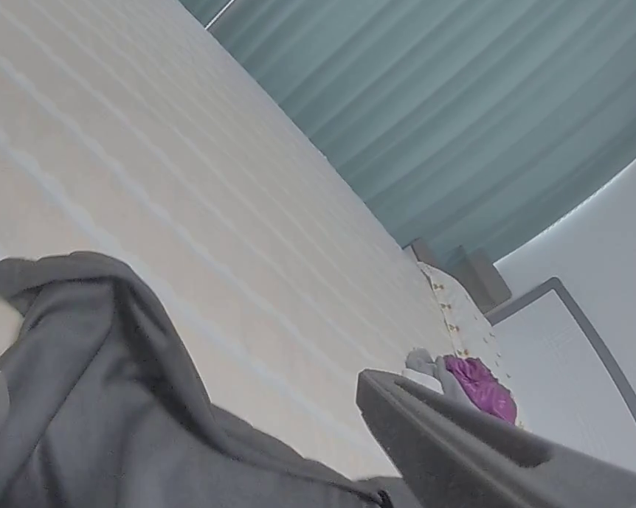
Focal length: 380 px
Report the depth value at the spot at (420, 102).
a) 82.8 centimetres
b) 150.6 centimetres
b
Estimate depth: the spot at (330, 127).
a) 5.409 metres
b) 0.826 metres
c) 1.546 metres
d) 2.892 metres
c
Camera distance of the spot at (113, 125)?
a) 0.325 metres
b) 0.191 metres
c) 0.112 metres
a
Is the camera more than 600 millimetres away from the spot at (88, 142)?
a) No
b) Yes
a
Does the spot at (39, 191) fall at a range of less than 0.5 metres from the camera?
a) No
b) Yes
b
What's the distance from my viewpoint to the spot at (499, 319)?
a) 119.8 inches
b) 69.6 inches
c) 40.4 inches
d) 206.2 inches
b
